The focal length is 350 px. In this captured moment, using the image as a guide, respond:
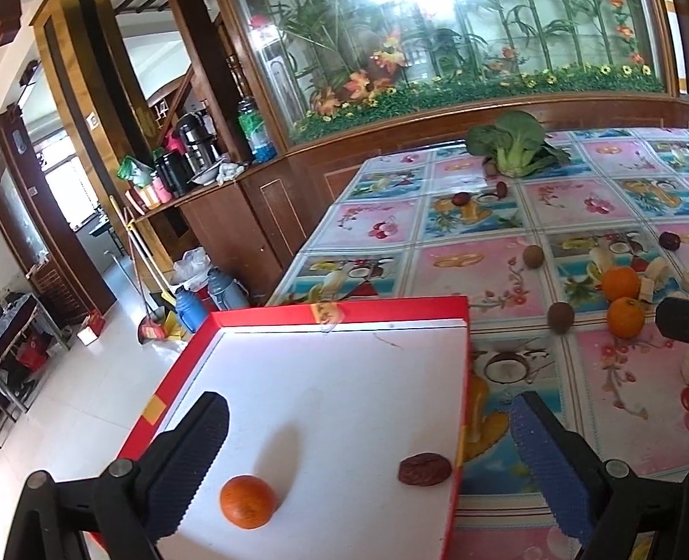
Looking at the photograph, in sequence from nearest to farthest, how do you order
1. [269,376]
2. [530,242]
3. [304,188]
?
[269,376], [530,242], [304,188]

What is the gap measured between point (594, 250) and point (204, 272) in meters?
1.759

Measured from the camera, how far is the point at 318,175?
1.478 m

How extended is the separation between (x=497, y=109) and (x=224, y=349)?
1257mm

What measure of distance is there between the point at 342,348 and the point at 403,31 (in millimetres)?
1332

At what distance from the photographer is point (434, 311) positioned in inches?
10.27

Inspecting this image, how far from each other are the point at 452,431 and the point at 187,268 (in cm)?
188.9

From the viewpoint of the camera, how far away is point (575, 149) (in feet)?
1.566

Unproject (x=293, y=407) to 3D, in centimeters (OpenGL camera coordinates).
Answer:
(-3.9, -9.5, -24.5)

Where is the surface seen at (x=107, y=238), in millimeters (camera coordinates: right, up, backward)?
(-2959, 548, -3576)

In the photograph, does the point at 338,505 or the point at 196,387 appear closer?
the point at 338,505

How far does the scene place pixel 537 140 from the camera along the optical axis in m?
0.424

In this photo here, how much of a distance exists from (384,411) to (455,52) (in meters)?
1.381

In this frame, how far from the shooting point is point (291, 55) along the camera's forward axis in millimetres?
1250

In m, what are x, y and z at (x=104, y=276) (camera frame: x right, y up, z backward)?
(-2.741, 0.078, -3.275)

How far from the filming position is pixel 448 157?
23.87 inches

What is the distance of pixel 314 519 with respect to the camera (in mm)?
166

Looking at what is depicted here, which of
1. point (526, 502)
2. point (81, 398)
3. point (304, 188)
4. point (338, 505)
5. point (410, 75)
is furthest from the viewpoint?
point (81, 398)

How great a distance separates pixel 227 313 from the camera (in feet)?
1.125

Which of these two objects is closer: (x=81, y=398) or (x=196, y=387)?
(x=196, y=387)

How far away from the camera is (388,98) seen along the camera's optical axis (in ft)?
4.150

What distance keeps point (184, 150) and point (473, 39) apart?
57.72 inches

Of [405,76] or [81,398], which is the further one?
[81,398]
